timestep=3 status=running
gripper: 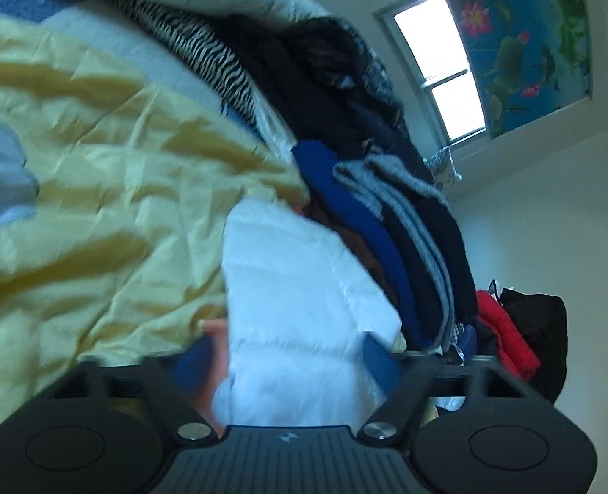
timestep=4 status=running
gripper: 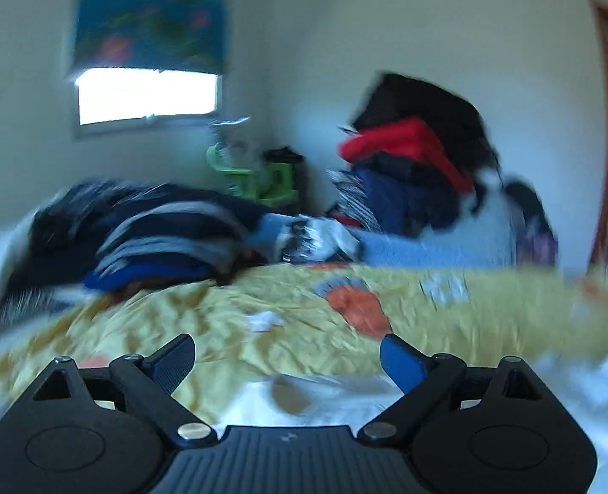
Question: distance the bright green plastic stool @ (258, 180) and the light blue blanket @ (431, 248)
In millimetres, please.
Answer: 1541

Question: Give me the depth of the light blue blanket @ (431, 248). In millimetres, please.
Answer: 696

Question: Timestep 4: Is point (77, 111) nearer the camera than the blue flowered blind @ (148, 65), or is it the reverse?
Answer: point (77, 111)

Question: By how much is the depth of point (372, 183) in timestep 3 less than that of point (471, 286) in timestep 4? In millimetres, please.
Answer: 190

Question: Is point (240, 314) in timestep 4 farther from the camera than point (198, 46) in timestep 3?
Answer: yes

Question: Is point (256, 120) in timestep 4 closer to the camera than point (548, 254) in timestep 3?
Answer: no

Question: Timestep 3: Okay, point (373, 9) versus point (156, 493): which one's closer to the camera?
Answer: point (156, 493)

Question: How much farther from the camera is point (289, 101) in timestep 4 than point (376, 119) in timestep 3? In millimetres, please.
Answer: 2073

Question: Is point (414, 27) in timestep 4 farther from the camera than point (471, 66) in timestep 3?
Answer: yes

